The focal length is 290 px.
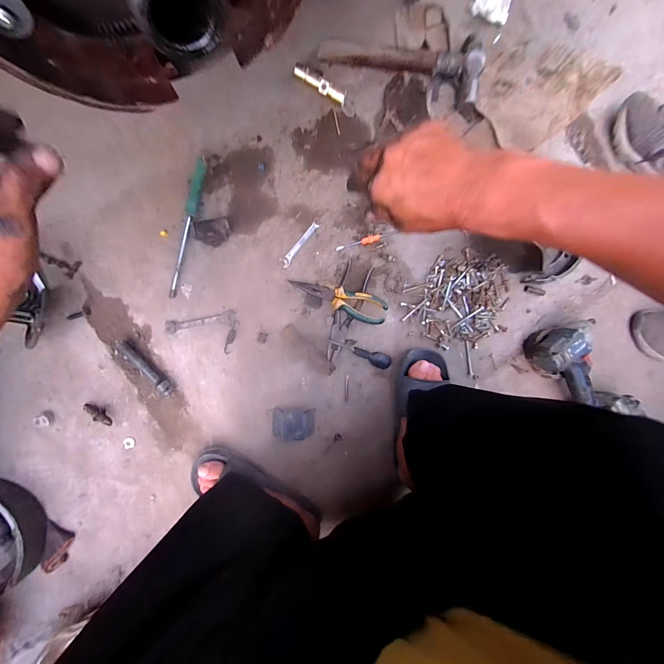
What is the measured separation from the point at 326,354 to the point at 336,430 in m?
0.16

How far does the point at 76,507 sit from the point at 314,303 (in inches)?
23.29

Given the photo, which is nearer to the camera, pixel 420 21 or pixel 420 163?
pixel 420 163

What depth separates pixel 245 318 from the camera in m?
0.56

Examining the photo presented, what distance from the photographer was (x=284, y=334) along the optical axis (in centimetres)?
56.6

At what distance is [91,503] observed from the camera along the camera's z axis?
1.823ft

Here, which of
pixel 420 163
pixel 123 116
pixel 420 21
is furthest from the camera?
pixel 420 21

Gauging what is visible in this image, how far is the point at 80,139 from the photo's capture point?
499 millimetres

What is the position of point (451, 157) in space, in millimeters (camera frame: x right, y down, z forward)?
(99, -144, 241)

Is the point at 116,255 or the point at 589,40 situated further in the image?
the point at 589,40

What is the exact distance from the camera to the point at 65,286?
527mm

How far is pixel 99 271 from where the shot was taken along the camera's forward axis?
0.54 m

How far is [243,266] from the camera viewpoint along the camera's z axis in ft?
1.82

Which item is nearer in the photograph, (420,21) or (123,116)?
(123,116)

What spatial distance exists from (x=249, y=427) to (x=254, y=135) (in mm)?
559

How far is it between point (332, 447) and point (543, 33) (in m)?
0.94

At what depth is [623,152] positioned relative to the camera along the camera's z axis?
600mm

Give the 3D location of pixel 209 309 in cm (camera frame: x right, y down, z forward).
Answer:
(-23.5, -4.4, 56.1)

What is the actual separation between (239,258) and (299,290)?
0.13m

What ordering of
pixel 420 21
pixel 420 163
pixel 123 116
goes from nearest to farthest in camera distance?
pixel 420 163 → pixel 123 116 → pixel 420 21

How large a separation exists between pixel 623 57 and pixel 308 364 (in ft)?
2.96

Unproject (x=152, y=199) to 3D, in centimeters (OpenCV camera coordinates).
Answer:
(-32.7, -24.1, 53.1)

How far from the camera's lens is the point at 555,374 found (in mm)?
601
